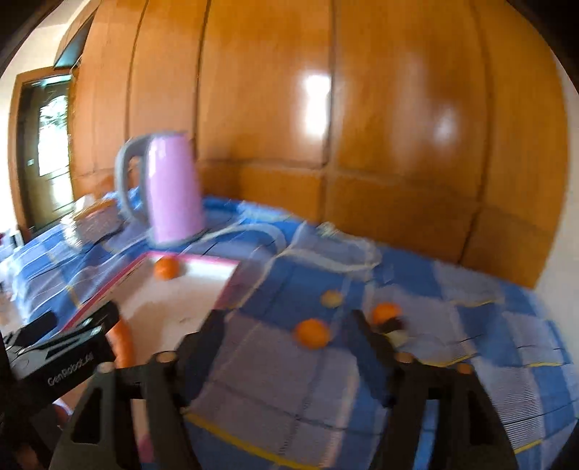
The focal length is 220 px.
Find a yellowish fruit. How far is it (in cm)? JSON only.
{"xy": [332, 297], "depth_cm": 31.3}
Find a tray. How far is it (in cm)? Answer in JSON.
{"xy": [232, 278], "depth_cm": 30.9}
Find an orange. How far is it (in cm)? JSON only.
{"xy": [313, 333], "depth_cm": 24.1}
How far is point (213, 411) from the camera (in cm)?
16.1
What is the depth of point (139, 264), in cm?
33.2
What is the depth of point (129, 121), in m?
0.589
